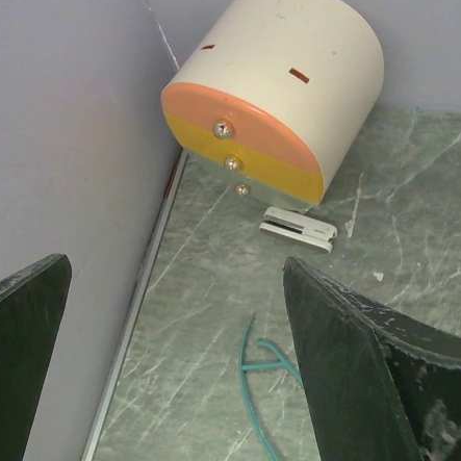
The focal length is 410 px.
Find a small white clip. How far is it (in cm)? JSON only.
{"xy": [283, 224], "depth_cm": 58.8}
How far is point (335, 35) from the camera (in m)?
0.43
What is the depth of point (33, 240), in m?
0.44
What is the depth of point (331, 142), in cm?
44.4
